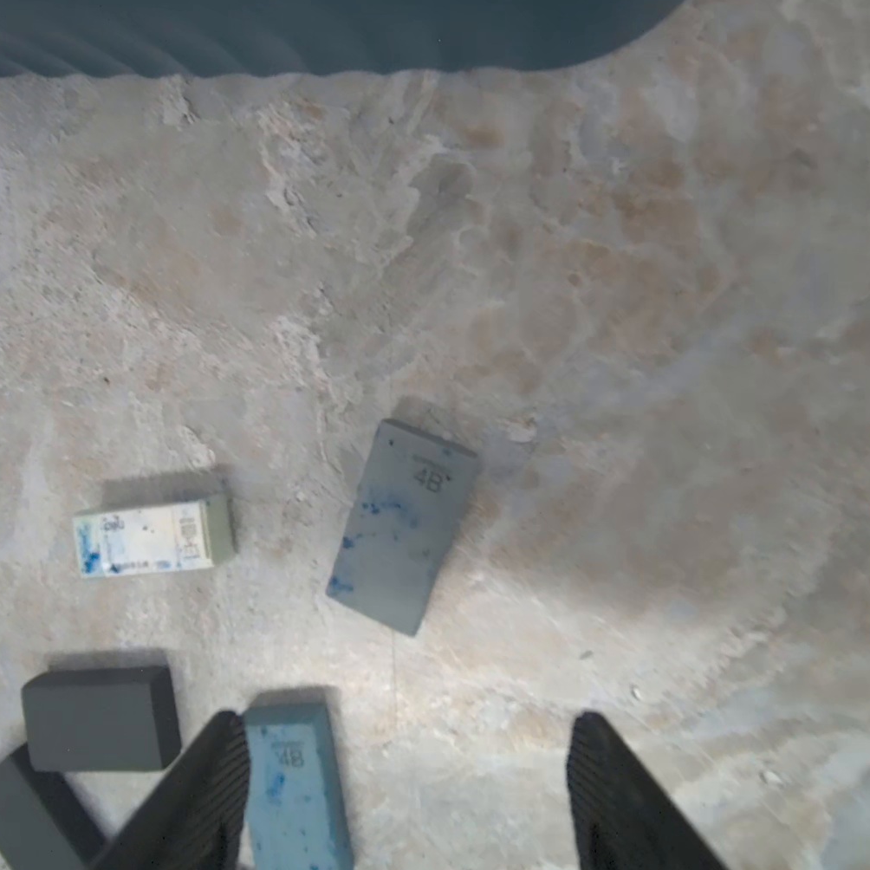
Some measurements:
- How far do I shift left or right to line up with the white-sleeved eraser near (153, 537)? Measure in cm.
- 6.9 centimeters left
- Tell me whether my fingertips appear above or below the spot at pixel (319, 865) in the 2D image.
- above
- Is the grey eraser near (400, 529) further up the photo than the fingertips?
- yes
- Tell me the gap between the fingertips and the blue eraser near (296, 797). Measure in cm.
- 7.7 centimeters
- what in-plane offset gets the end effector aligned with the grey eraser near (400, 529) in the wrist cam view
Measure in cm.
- 0.4 centimeters left and 0.2 centimeters up
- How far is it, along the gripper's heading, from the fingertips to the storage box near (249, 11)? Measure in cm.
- 6.2 centimeters
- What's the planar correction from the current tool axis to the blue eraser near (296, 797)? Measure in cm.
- 3.1 centimeters left and 6.3 centimeters down
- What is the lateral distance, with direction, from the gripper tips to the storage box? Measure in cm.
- 3.1 centimeters left
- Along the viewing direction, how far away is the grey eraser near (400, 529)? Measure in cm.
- 14.1 centimeters
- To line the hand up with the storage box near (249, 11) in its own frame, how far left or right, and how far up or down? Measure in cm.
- 3.1 centimeters left and 10.1 centimeters up
